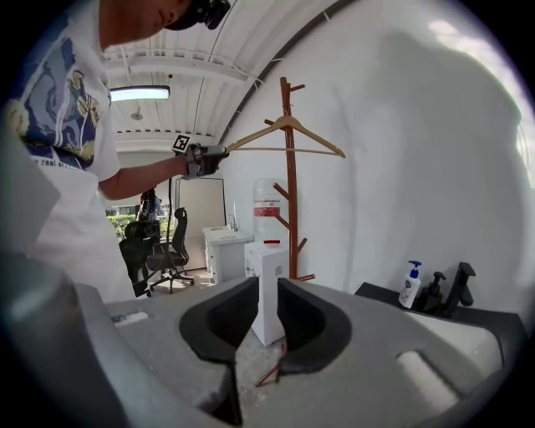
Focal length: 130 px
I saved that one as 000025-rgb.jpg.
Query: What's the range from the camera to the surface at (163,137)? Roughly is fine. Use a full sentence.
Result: From the lens, the surface at (163,137) is about 213 cm away.
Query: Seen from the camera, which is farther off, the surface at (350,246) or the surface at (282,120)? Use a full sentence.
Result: Given the surface at (350,246) and the surface at (282,120), the farther one from the lens is the surface at (350,246).
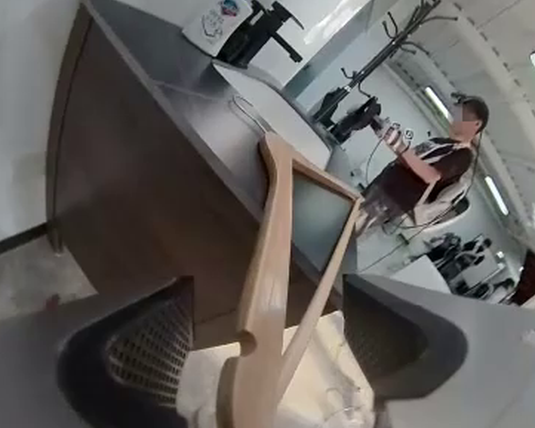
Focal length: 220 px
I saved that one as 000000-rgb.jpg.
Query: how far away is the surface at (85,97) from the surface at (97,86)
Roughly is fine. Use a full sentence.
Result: Measured point to point, the surface at (97,86) and the surface at (85,97) are 4 cm apart.
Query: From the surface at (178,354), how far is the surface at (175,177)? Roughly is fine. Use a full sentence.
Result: distance from the surface at (178,354) to the surface at (175,177) is roughly 15 cm
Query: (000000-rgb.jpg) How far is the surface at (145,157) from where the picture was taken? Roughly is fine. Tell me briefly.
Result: The camera depth at the surface at (145,157) is 20 cm.
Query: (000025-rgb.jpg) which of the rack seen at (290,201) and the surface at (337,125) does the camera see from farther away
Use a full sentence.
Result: Of the rack seen at (290,201) and the surface at (337,125), the camera is farther from the surface at (337,125).
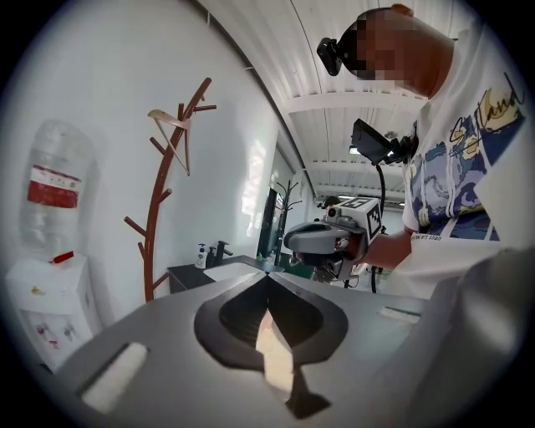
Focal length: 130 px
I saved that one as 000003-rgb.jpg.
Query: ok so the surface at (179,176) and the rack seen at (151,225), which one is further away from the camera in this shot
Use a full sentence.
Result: Comparing the surface at (179,176) with the rack seen at (151,225), the object at greater depth is the surface at (179,176).
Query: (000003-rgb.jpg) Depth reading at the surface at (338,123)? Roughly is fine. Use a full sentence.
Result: From the lens, the surface at (338,123) is about 163 cm away.
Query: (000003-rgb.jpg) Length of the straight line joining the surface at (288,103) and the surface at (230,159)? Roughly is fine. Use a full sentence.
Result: The actual distance between the surface at (288,103) and the surface at (230,159) is close to 127 cm.
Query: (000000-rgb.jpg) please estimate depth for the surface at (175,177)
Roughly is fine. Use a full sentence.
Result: Relative to the camera, the surface at (175,177) sits at a depth of 20 cm.
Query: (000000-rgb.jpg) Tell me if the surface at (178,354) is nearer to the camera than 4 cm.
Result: No.
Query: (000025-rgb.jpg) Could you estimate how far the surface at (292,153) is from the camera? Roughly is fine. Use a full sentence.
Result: The surface at (292,153) lies at roughly 44 cm from the camera.
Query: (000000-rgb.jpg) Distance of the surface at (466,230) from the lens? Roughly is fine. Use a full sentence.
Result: The distance from the camera to the surface at (466,230) comes out to 384 cm.
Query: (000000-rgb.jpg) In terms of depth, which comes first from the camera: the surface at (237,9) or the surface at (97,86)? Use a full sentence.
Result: Between the surface at (237,9) and the surface at (97,86), the lens is nearest to the surface at (97,86).
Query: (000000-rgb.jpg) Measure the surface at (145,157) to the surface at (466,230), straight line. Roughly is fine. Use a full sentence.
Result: The actual distance between the surface at (145,157) and the surface at (466,230) is close to 561 cm.
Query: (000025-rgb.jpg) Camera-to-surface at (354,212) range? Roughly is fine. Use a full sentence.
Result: The image puts the surface at (354,212) at a depth of 53 cm.
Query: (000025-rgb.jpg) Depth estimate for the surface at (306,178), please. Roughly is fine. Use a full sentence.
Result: The image puts the surface at (306,178) at a depth of 77 cm.
